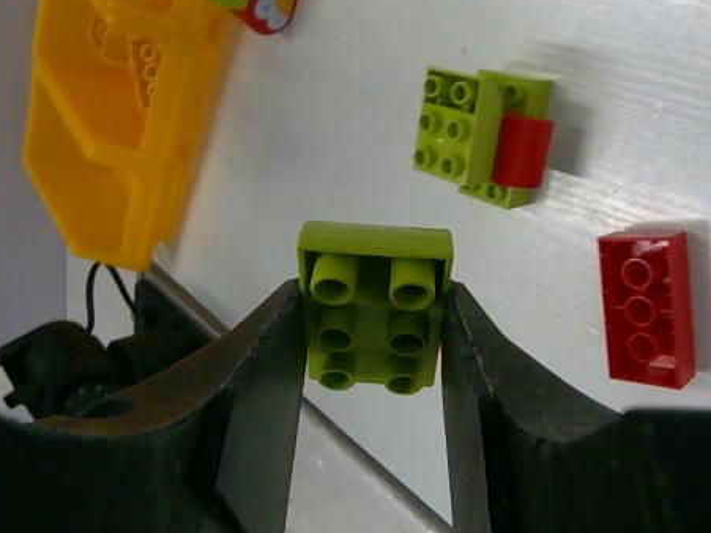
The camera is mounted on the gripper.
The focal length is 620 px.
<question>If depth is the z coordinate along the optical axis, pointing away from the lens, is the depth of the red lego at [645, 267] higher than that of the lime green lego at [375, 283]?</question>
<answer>yes</answer>
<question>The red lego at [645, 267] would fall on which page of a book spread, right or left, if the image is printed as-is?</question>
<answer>right</answer>
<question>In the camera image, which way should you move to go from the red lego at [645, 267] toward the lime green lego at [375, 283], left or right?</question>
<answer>left</answer>
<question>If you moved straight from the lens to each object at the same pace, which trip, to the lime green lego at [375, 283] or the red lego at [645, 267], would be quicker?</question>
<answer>the lime green lego</answer>
